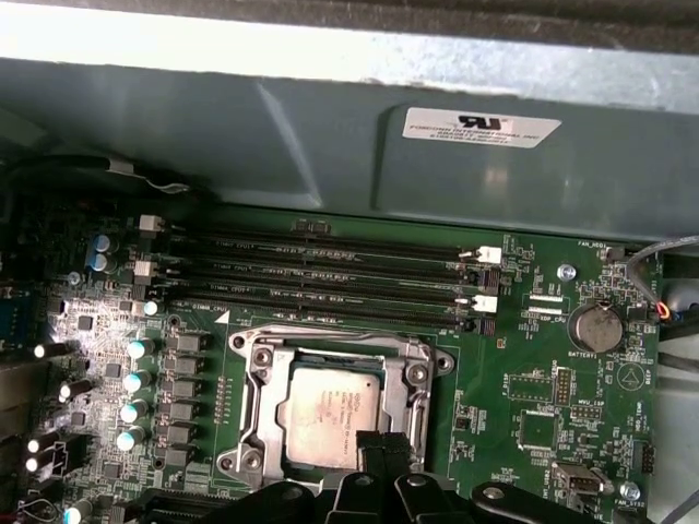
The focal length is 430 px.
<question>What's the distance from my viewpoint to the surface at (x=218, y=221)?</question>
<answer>203 mm</answer>
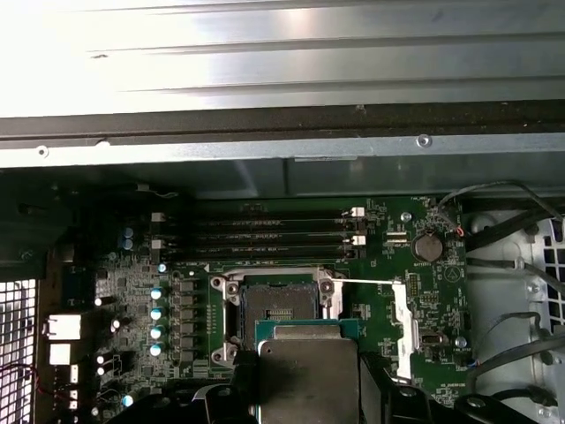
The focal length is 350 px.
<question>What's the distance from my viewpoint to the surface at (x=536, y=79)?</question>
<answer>304 mm</answer>
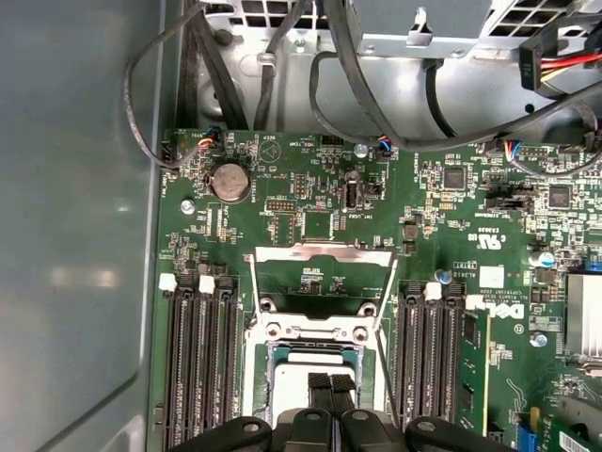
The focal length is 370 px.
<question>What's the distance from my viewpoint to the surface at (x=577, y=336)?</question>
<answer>190 mm</answer>
